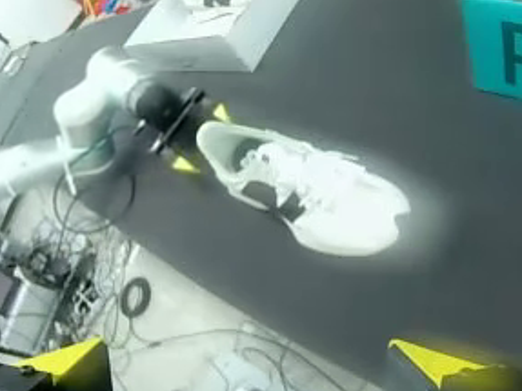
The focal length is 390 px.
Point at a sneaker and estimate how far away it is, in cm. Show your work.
Location: (311, 190)
Opposite edges: (286, 224), (312, 145)
Span in the image = sqrt((312 - 286)**2 + (224 - 145)**2) = 83 px
True span ~ 9.4 cm
Depth = focal length * true span / span in the image = 390 * 9.4 / 83 = 44.2 cm
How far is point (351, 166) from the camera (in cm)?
40.5
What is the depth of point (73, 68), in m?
1.325
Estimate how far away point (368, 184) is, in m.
0.393
